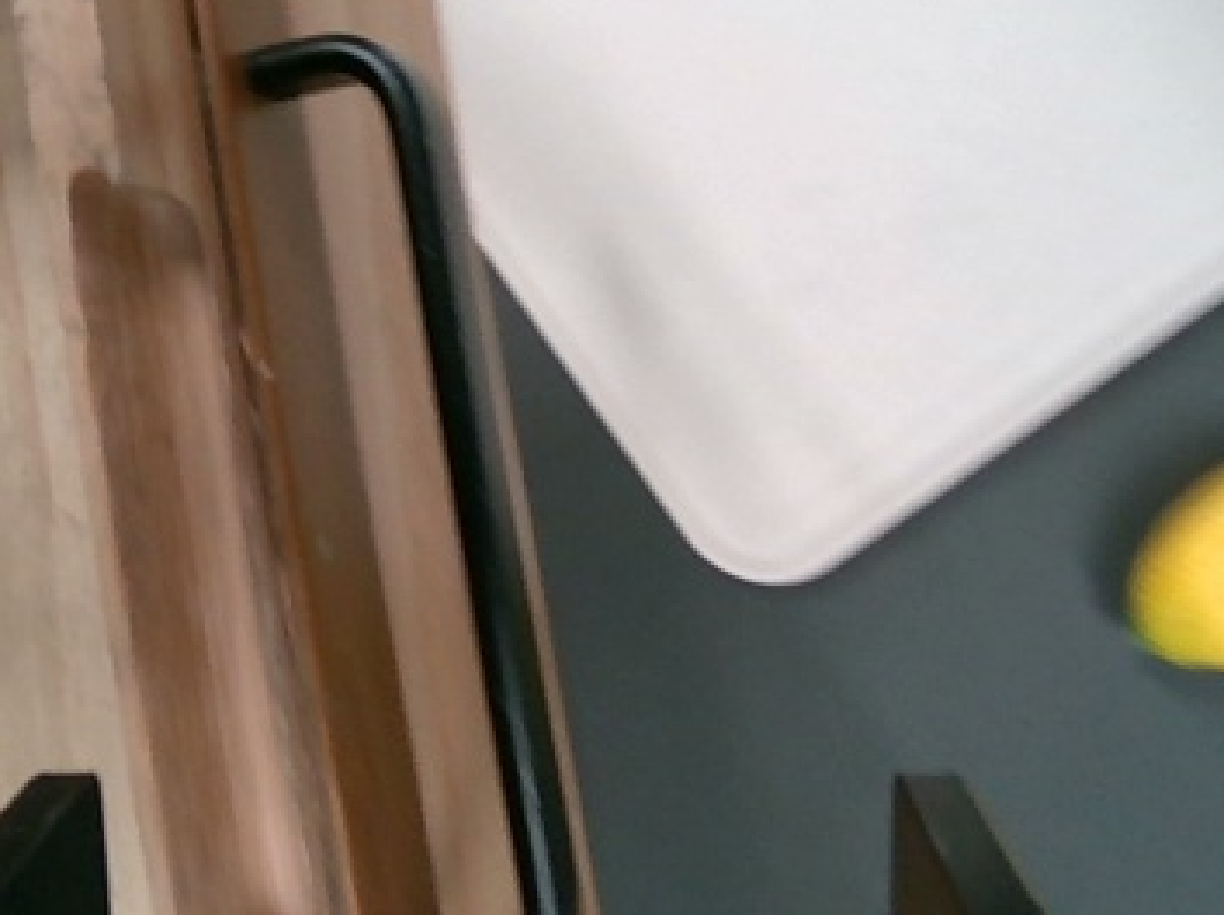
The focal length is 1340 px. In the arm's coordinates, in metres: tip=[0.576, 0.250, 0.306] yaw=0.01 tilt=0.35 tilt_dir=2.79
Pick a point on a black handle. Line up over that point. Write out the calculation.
Black handle: pixel (324, 60)
Spot straight below the gripper: (849, 479)
Gap right in the picture ~ -0.045 m
Gap up in the picture ~ 0.097 m
Picture right, in the arm's axes = (cos(yaw), sin(yaw)) = (cos(0.01), sin(0.01)) = (1.000, 0.010)
Picture up, in the arm's axes = (-sin(yaw), cos(yaw)) = (-0.010, 1.000)
Move = gap right * picture right + gap up * picture up = -0.045 * (1.000, 0.010) + 0.097 * (-0.010, 1.000) = (-0.046, 0.097) m
Target = tip + move = (0.576, 0.250) + (-0.046, 0.097) = (0.530, 0.347) m
Length of the move = sqrt((-0.046)**2 + 0.097**2) = 0.107 m
Already lined up (within 0.02 m)? 0.107 >= 0.02, so no
